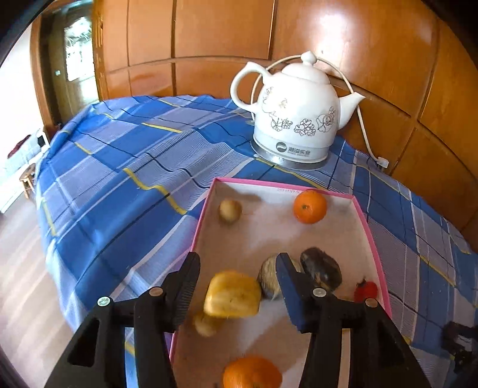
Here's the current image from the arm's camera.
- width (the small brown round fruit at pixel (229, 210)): 0.025m.
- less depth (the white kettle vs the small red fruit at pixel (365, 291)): The small red fruit.
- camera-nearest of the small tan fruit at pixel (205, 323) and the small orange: The small tan fruit.
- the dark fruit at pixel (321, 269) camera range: 0.132m.
